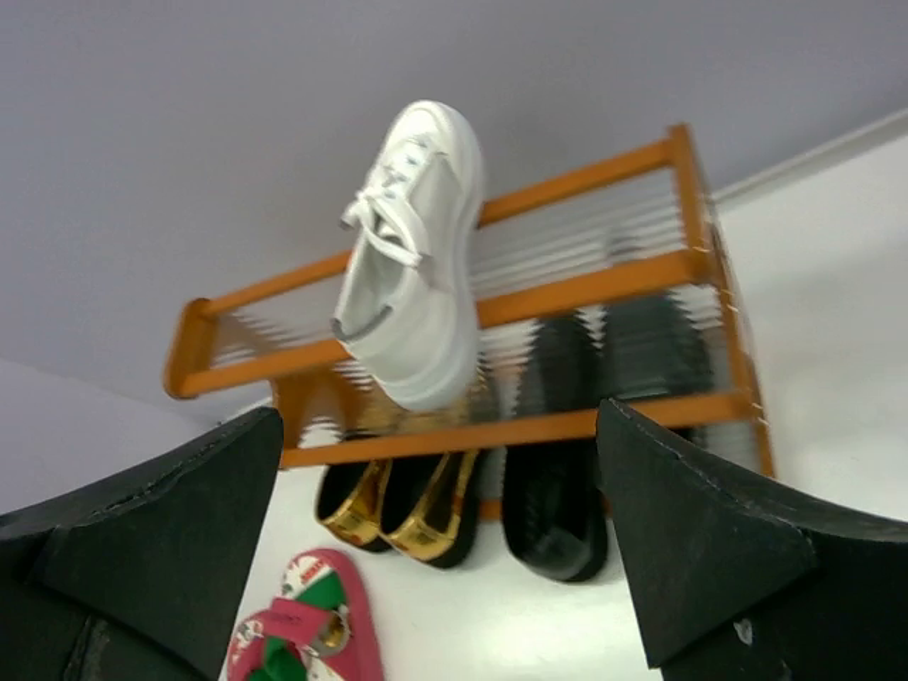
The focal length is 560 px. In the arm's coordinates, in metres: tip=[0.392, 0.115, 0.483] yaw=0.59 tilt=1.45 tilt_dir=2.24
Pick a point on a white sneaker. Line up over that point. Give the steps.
White sneaker: pixel (405, 315)
Going straight down, the gripper lands at: (740, 599)
Offset right in the picture ≈ -0.084 m
Offset up in the picture ≈ 0.117 m
Picture right, in the arm's axes = (cos(yaw), sin(yaw)) = (cos(0.59), sin(0.59)) = (0.831, 0.556)
Picture up, in the arm's axes = (-sin(yaw), cos(yaw)) = (-0.556, 0.831)
Move = offset right × picture right + offset up × picture up = -0.084 × (0.831, 0.556) + 0.117 × (-0.556, 0.831) = (-0.135, 0.051) m
New position = tip + move = (0.392, 0.115) + (-0.135, 0.051) = (0.257, 0.166) m
Distance to move = √((-0.135)² + 0.051²) = 0.144 m
Lined up to begin with (within 0.02 m)? 0.144 ≥ 0.02, so no
